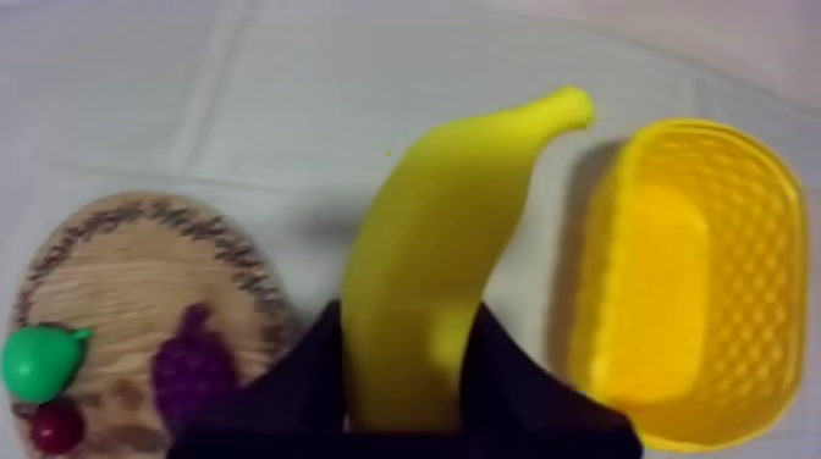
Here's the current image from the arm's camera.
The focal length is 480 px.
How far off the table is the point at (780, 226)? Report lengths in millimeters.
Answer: 78
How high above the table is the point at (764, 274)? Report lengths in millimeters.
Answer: 60
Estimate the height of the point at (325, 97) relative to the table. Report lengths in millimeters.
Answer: 0
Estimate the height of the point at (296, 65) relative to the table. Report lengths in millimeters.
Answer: 0
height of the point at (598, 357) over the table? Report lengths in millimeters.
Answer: 104
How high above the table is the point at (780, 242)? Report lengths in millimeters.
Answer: 77
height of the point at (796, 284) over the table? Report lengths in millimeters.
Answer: 93
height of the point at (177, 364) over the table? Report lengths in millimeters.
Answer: 52
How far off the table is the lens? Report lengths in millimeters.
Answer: 355
